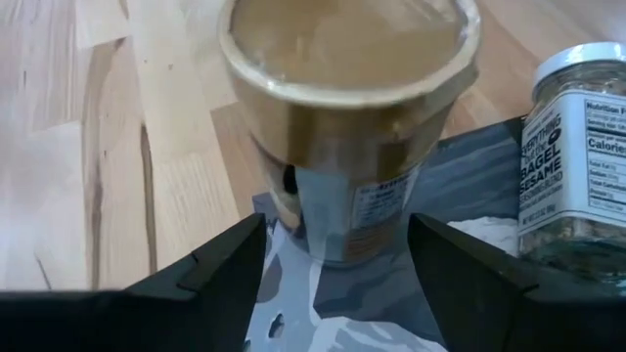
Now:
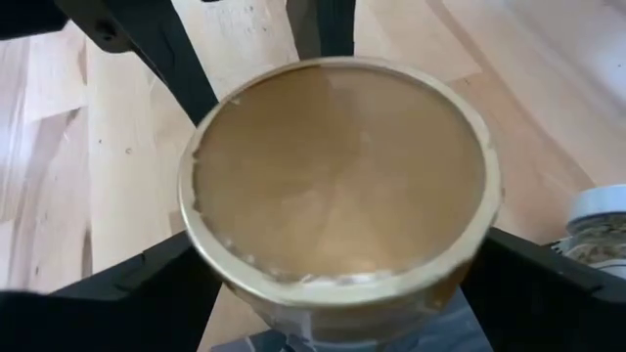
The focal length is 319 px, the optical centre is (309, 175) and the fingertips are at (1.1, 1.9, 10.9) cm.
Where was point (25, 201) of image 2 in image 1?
[88, 108]
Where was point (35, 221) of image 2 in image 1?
[99, 119]
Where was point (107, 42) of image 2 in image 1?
out of view
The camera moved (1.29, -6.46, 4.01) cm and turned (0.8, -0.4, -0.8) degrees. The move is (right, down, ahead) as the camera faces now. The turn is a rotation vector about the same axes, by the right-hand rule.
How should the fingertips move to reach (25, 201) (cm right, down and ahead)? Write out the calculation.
Same point in image 1: (88, 108)
Lens distortion: small
Without the rotation = (88, 108) rotated by (-0.8, 0.4, 0.8) degrees = (93, 110)
Parallax in y = 110 - 201 = -91 px
Pixels from centre = 110 - 175 = -65 px
Depth = (focal length * move down - pixels from centre * move ahead) / parallax = (319 * (-6.46) - (-65) * 4.01) / (-91) = (-2060.74 - (-260.65)) / (-91) = -1800.09 / (-91) = 19.8 cm
Right of the camera ≈ -17.8 cm
Down from the camera ≈ 1.6 cm
From the fingertips = (right, down, depth) - fingertips = (-17.8, 1.6, 19.8) - (1.1, 1.9, 10.9) = (-18.9, -0.3, 8.9) cm
Between the fingers? no
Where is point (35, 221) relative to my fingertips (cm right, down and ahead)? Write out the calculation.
Same point in image 1: (99, 119)
Lens distortion: small
Without the rotation = (99, 119) rotated by (-0.8, 0.4, 0.8) degrees = (103, 121)
Parallax in y = 121 - 221 = -100 px
Pixels from centre = 121 - 175 = -54 px
Depth = (focal length * move down - pixels from centre * move ahead) / parallax = (319 * (-6.46) - (-54) * 4.01) / (-100) = (-2060.74 - (-216.54)) / (-100) = -1844.2 / (-100) = 18.4 cm
Right of the camera ≈ -16.0 cm
Down from the camera ≈ 2.7 cm
From the fingertips = (right, down, depth) - fingertips = (-16.0, 2.7, 18.4) - (1.1, 1.9, 10.9) = (-17.1, 0.8, 7.5) cm
Between the fingers? no
